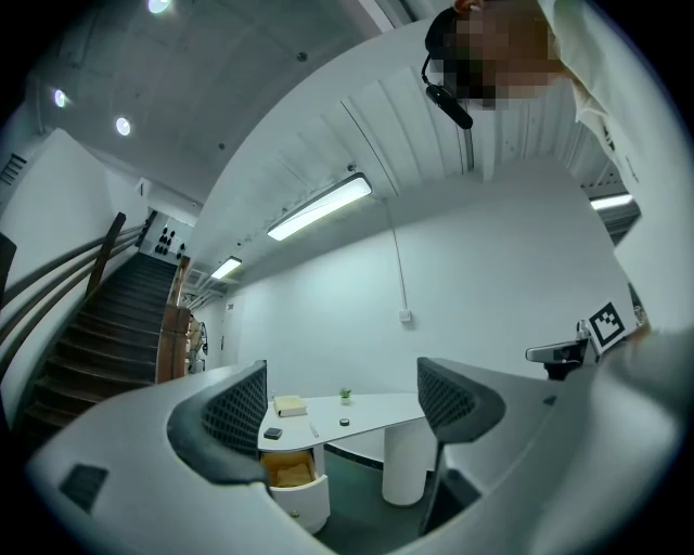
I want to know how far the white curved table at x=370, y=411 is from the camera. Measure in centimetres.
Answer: The depth is 78.8 cm.
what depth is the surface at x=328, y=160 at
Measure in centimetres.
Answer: Roughly 127.5 cm.
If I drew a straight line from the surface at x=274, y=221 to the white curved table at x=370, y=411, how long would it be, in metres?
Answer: Looks like 2.237 m.
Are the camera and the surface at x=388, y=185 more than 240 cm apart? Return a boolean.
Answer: False
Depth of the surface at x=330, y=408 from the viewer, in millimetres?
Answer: 846 mm.
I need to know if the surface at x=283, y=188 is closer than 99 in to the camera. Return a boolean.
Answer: True
